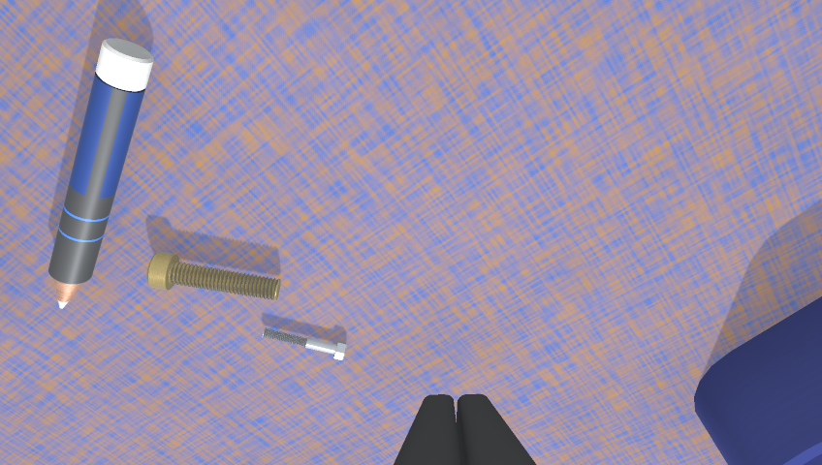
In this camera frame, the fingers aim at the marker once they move up.
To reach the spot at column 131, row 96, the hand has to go left.
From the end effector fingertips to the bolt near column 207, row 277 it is 14.9 centimeters.
